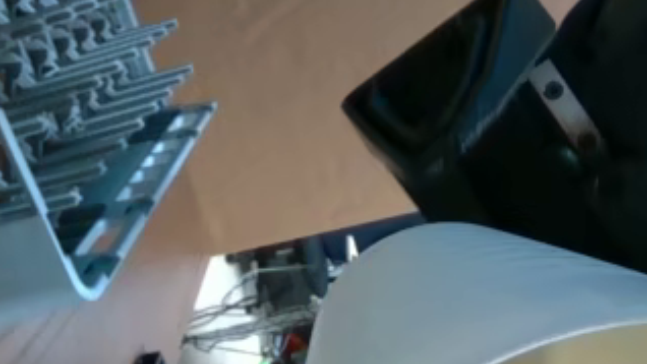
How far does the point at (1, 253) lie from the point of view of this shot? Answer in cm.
38.0 cm
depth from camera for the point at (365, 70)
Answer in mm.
911 mm
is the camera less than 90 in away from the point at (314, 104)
yes
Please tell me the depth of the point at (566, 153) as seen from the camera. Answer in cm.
22.7 cm
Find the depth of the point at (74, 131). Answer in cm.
60.7 cm
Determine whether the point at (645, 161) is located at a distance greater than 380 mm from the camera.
no
